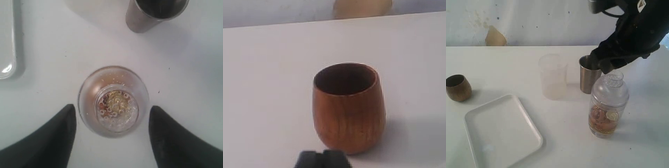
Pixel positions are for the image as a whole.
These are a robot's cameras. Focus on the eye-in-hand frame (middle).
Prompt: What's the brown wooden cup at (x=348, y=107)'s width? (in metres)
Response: 0.071

